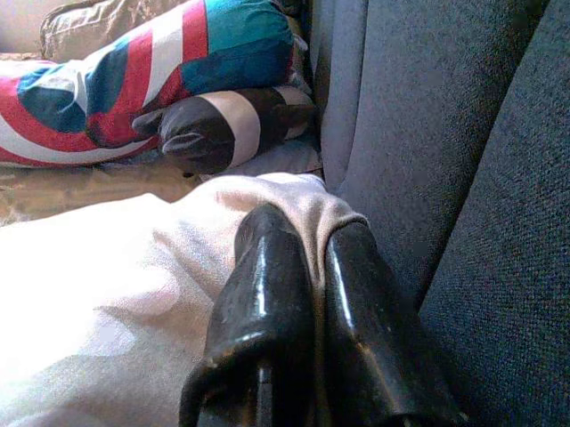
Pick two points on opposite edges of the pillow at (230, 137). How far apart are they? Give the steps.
Real size ≈ 13.2 cm
Edge pixels: (215, 92), (239, 163)
Size in pixels = √((239 - 215)² + (163 - 92)²) = 75 px
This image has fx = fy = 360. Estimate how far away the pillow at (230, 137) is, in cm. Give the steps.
Distance = focal length · real size / size in pixels = 360 · 13.2 / 75 = 63.4 cm
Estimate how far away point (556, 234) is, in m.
0.10
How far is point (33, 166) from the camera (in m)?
0.76
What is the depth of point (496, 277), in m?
0.13
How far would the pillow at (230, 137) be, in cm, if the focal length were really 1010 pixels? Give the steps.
Distance = focal length · real size / size in pixels = 1010 · 13.2 / 75 = 177.8 cm
